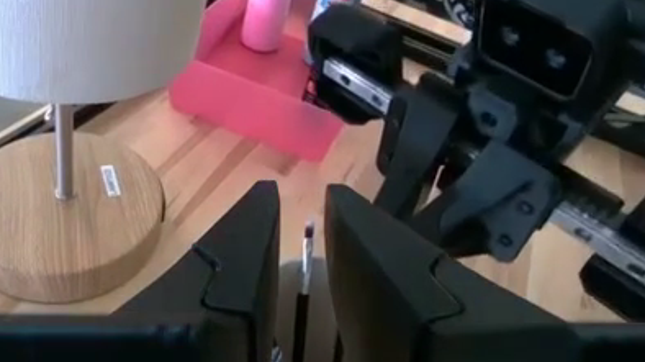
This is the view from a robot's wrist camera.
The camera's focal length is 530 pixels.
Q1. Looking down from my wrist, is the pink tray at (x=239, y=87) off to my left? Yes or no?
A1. yes

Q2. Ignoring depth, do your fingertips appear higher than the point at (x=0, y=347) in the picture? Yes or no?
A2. yes

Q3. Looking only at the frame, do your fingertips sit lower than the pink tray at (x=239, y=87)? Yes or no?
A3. yes

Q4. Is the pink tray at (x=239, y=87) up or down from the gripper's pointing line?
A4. down

